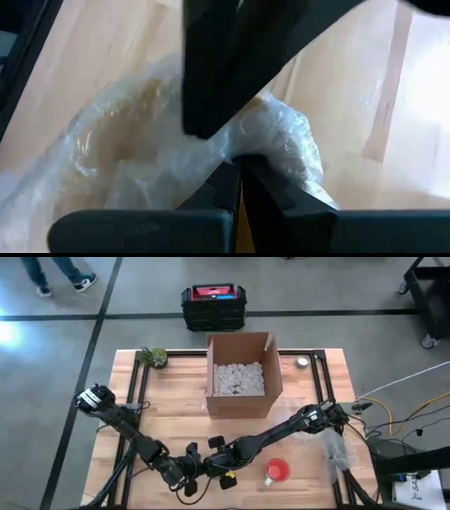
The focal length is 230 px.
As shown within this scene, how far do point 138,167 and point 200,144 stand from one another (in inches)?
1.23

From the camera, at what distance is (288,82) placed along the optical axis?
0.454 ft

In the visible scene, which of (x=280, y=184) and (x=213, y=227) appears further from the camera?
(x=280, y=184)

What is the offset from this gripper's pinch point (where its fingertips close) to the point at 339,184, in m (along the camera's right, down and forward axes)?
(0.063, 0.018, 0.035)

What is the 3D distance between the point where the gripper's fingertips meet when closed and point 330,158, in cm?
6.5

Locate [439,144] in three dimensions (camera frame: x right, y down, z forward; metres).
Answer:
(0.142, 0.011, 0.148)

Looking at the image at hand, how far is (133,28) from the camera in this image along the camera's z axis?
13.0 cm

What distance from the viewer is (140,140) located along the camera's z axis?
0.11 m

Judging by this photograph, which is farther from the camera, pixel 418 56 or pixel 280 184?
pixel 418 56

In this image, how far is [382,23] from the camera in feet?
0.46

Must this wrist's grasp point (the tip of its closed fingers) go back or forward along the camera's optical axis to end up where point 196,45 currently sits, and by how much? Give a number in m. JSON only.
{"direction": "back", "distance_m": 0.049}

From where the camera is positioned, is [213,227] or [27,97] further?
[27,97]

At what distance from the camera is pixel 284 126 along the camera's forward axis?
96 millimetres

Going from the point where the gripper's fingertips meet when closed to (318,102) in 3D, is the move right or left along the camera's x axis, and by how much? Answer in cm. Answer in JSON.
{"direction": "right", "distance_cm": 4.8}

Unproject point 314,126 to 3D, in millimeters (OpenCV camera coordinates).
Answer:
(56, -1, 140)

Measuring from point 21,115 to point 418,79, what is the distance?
0.792 ft

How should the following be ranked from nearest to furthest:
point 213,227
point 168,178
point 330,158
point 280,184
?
point 213,227, point 280,184, point 168,178, point 330,158

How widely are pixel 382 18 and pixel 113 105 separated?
0.17 meters

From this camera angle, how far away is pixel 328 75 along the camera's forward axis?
13.9 centimetres

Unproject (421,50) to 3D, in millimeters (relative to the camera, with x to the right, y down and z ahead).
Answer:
(125, -49, 143)

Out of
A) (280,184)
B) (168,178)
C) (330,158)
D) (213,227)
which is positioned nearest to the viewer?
(213,227)

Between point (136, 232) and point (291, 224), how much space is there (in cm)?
3.3

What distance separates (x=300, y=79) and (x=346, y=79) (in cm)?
2.9

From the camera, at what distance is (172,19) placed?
13.2 centimetres

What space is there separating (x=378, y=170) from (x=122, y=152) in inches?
6.04

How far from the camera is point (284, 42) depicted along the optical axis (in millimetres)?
56

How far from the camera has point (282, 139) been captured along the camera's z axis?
96 millimetres
